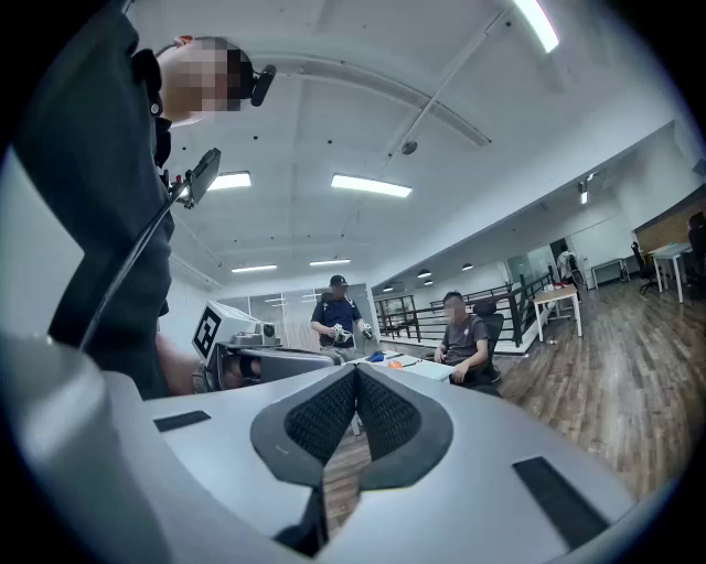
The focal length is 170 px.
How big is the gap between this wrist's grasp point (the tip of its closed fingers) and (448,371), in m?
1.088

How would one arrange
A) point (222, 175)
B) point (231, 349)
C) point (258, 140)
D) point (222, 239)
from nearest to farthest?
point (231, 349)
point (222, 175)
point (258, 140)
point (222, 239)

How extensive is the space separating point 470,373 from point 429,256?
9.828ft

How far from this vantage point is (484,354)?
106.1 centimetres

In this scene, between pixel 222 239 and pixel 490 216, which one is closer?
pixel 490 216

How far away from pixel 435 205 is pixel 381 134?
1.968 m

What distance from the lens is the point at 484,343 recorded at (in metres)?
1.130

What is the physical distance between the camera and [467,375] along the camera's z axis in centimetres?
108.7

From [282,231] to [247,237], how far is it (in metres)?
0.982

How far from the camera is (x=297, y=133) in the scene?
178.7cm

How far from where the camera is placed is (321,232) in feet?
14.868

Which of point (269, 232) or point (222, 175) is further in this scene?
point (269, 232)

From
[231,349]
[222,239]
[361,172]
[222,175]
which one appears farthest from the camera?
[222,239]

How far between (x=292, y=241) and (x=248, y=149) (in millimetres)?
2975

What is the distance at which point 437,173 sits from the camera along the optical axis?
2830mm

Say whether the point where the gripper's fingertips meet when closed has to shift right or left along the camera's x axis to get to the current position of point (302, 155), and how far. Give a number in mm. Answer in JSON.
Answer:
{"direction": "left", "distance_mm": 811}

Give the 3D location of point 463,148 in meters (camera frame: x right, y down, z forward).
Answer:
(1.925, -2.376, 2.146)

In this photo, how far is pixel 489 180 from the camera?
207.8 cm

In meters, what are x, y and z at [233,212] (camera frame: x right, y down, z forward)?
(-2.576, -1.484, 2.901)

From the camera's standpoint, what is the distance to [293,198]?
3050 mm

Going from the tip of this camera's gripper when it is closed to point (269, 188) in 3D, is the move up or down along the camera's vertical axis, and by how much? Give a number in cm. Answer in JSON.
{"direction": "up", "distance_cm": 178.8}

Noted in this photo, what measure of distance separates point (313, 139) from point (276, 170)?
82.4cm

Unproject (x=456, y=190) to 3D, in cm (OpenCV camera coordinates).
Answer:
(198.6, -181.3, 272.6)

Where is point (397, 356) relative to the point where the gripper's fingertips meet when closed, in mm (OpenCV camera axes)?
(396, 628, 1311)

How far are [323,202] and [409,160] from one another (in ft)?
6.254

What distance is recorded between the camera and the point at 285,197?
2971mm

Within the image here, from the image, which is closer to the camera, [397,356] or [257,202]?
[397,356]
